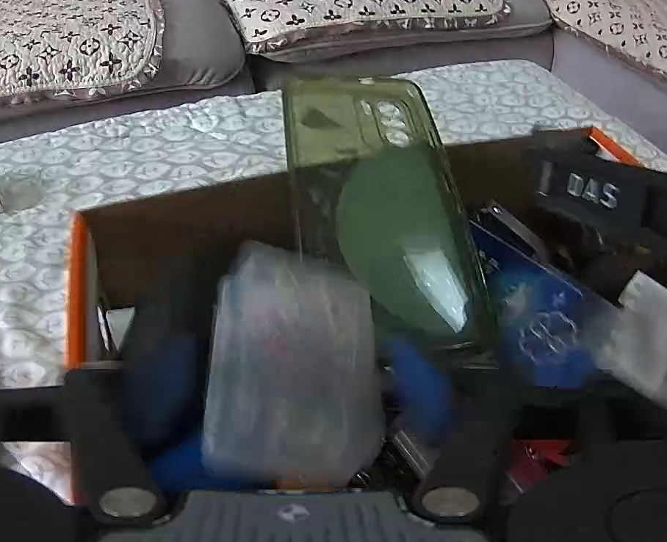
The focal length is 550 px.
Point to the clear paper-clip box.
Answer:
(289,371)

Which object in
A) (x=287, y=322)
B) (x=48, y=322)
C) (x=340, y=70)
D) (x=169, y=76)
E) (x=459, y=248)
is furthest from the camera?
(x=340, y=70)

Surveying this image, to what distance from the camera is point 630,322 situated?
211 millimetres

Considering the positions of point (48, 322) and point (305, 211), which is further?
point (48, 322)

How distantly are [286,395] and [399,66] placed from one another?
0.997 metres

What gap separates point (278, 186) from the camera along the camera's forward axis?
0.822ft

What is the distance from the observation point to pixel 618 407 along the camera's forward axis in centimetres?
8.7

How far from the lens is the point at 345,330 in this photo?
14.1 cm

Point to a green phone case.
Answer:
(371,194)

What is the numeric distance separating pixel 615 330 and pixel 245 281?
6.19 inches

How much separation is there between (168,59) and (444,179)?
28.49 inches

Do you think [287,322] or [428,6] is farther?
[428,6]

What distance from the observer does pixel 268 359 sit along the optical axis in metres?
0.131

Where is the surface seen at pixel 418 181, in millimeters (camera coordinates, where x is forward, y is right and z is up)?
(252, 40, 42)

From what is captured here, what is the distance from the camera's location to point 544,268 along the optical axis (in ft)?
0.784

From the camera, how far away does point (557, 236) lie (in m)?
0.303

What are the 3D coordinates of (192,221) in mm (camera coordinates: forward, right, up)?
(246, -65, 22)

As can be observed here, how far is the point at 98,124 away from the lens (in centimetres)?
48.1

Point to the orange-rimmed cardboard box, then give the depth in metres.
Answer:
(76,283), 0.198 metres

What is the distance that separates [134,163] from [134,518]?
1.382ft
